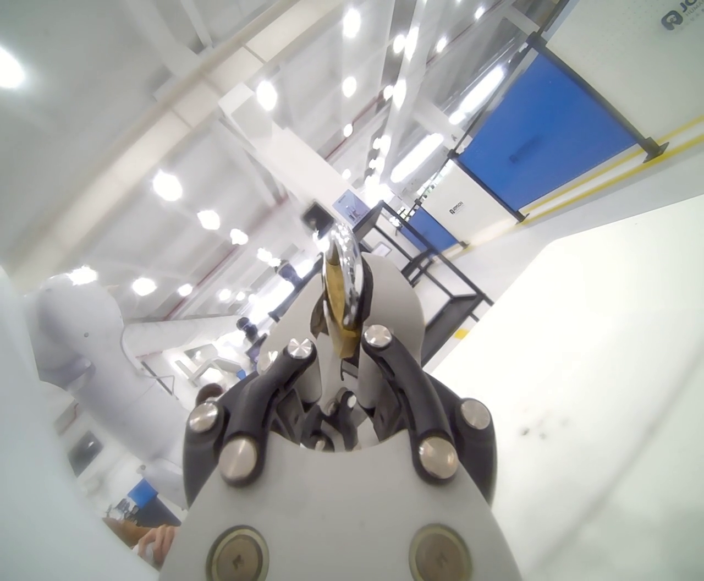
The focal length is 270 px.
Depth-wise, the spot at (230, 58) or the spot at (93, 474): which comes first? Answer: the spot at (230, 58)
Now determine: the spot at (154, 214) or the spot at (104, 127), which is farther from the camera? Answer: the spot at (154, 214)
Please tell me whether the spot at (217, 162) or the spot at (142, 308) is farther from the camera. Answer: the spot at (142, 308)
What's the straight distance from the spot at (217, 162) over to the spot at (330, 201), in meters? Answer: about 1.48 meters
